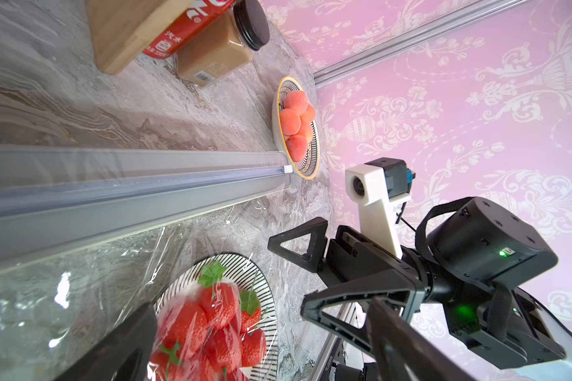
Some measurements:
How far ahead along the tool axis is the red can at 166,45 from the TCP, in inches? Roughly 7.0 inches ahead of the tips.
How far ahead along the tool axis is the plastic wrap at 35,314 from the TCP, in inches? Roughly 0.9 inches ahead of the tips.
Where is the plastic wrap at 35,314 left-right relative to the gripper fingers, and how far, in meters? About 0.142 meters left.
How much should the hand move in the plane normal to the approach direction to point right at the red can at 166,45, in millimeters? It's 92 millimeters left and 109 millimeters up.
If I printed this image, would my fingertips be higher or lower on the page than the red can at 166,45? The fingertips are lower in the image.
